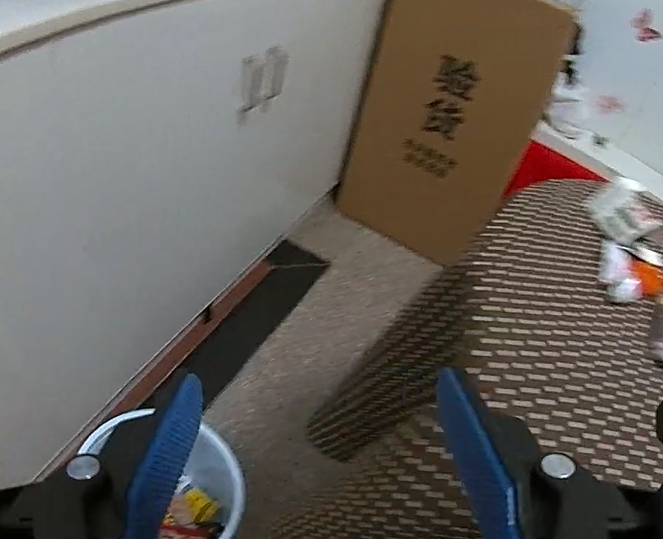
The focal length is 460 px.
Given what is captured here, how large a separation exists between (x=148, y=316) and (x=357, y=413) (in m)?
0.48

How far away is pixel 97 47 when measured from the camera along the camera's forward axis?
0.40 metres

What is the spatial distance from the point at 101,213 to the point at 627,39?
1735mm

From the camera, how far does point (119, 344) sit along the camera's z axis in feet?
2.41

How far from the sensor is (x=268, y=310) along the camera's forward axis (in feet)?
3.66

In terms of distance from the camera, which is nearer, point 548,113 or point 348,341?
point 348,341

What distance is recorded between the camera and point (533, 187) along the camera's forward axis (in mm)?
397

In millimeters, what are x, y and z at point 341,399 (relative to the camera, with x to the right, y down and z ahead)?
(12, 149, 512)

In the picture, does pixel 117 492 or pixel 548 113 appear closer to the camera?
pixel 117 492

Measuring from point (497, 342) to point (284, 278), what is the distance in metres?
0.97

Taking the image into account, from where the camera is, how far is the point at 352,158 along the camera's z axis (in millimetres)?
1307

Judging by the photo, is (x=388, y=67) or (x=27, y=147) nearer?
(x=27, y=147)

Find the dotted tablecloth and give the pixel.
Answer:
(558, 328)

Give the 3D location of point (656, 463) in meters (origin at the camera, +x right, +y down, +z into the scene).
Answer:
(0.197, 0.118, 0.206)

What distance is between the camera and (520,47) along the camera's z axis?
35.58 inches

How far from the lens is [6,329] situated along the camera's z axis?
0.46 metres

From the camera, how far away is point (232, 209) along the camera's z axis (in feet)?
2.89

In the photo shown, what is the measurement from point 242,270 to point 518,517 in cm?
105.6
